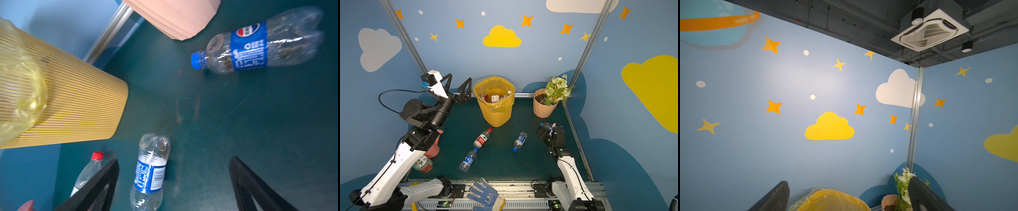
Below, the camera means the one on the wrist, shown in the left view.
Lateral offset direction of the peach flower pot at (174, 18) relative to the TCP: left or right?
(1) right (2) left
1

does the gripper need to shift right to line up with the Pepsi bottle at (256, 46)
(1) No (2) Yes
2

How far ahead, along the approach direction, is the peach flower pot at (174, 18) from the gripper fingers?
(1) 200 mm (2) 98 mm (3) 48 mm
1

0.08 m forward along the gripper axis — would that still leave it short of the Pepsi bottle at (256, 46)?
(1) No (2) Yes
2

